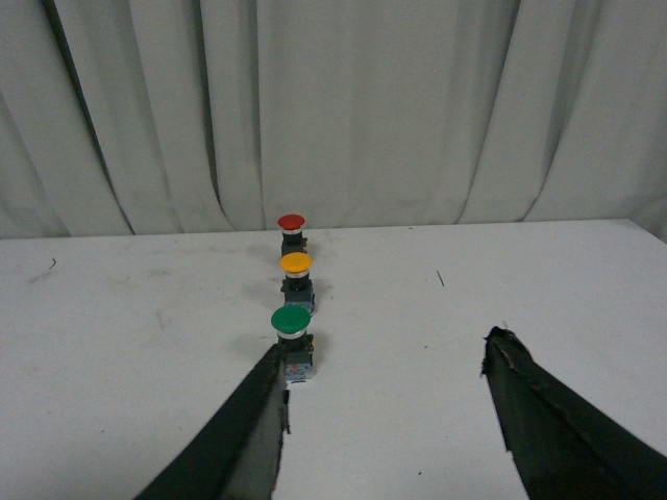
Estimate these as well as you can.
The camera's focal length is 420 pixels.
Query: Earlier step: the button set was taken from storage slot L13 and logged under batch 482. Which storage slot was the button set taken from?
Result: Slot L13.
Query: In this picture, how far from the camera is the point at column 295, row 136?
Result: 60.9 centimeters
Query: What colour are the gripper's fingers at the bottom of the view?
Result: The gripper's fingers are black.
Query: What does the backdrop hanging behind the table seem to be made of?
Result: Pleated fabric, like a curtain.
Query: Can you measure the point at column 415, row 383 to the green button at column 290, row 320?
Result: 14.6 centimeters
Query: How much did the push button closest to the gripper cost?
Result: Can't tell from the photo.
Query: What's the distance to the red button at column 290, row 222 from the camera position?
Result: 58.3 centimeters
